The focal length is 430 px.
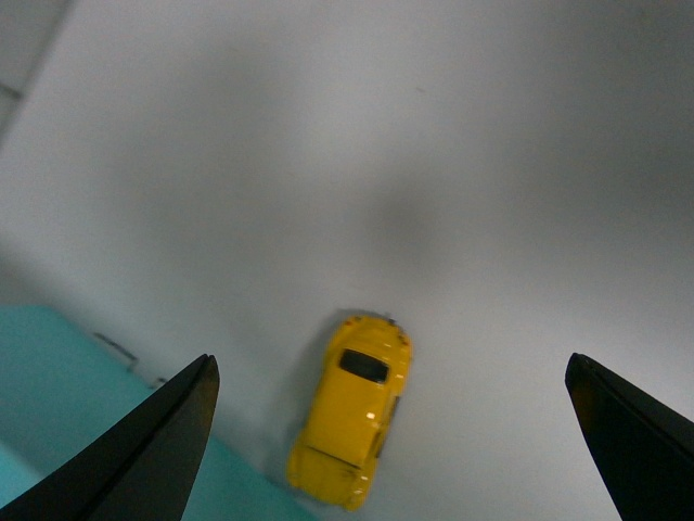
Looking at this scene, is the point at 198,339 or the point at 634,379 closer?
the point at 634,379

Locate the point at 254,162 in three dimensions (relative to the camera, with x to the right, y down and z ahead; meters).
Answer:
(-0.057, -0.065, 0.269)

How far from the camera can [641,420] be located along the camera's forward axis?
0.076 meters

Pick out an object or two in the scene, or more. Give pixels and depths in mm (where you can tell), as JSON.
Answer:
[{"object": "teal box", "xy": [45, 379]}, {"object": "white table", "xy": [457, 164], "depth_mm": 241}, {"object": "glossy yellow beetle toy", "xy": [354, 423], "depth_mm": 207}]

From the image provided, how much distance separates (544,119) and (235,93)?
183mm

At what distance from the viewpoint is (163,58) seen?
0.283 metres

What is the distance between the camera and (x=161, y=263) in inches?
11.19

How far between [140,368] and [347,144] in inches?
7.51

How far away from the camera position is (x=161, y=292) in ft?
0.932

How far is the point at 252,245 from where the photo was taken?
0.269 metres

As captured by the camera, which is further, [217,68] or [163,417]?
[217,68]

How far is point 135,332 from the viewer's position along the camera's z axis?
11.15 inches

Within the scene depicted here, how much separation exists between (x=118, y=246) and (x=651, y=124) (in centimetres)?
32.4

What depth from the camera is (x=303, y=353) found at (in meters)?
0.262

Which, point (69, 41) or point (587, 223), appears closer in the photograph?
point (587, 223)

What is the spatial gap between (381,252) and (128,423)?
188 mm

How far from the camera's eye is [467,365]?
23.8 cm

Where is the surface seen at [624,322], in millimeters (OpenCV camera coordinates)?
(142, 29, 220)
